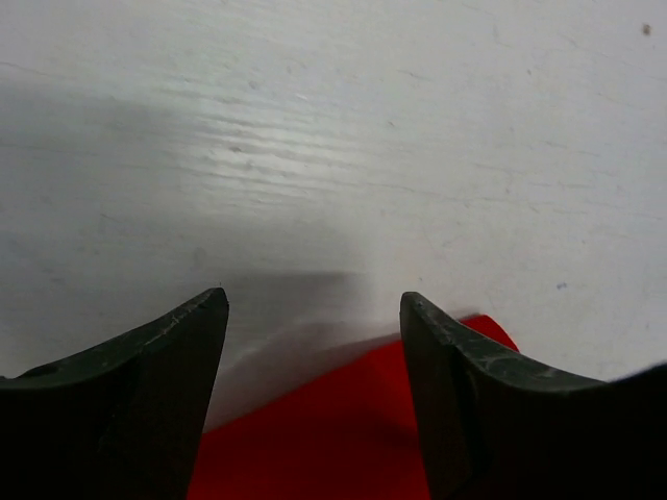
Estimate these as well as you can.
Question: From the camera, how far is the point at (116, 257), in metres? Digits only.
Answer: 0.135

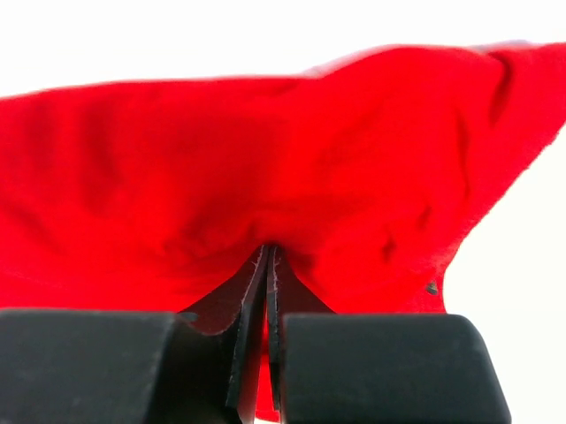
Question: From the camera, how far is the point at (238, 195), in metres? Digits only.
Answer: 0.131

